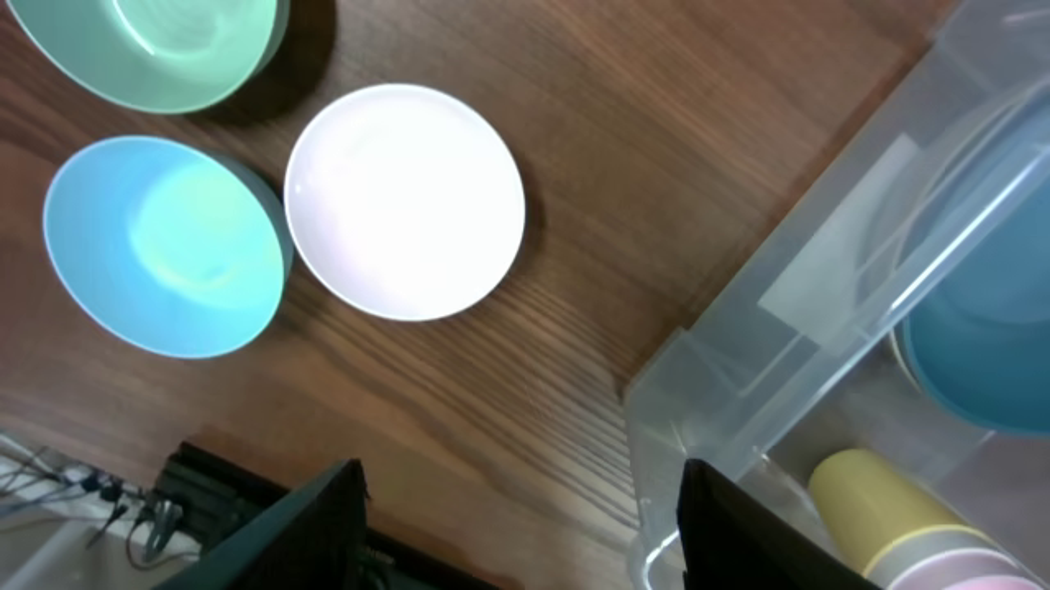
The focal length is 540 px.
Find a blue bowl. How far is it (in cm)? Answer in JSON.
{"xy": [166, 230], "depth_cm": 30.9}
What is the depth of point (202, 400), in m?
0.354
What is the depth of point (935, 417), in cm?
37.0
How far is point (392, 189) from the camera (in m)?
0.301
